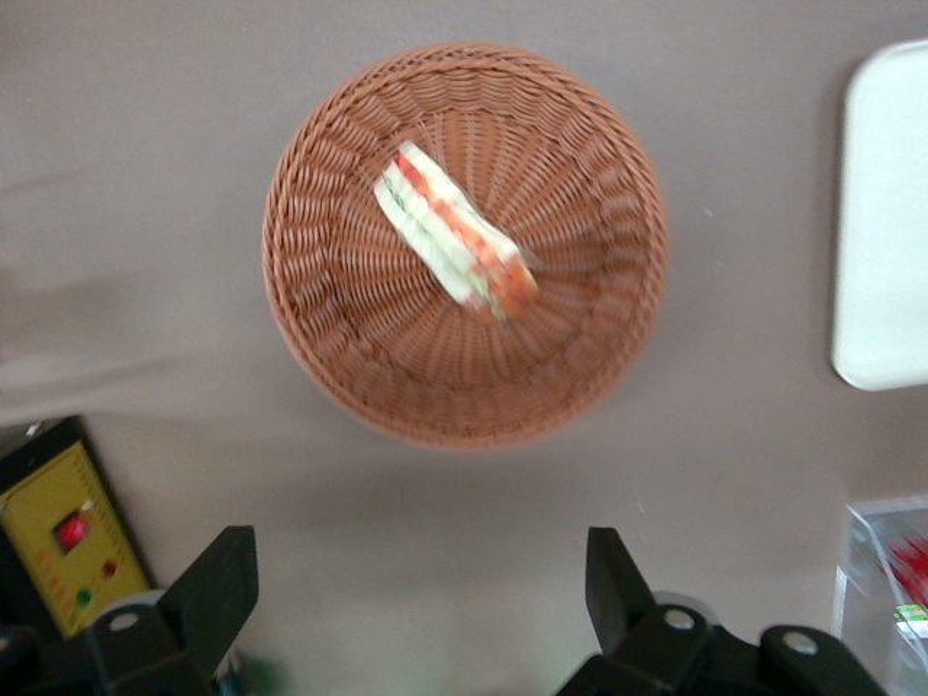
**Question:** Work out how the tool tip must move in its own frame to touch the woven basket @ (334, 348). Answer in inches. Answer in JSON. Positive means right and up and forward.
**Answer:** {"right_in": -3.7, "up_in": 0.4, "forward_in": 11.6}

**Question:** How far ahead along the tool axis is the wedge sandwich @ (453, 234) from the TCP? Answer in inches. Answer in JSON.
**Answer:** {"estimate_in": 8.2}

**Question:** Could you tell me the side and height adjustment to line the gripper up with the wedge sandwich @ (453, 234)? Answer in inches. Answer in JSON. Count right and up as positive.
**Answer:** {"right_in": 0.2, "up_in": 3.8}

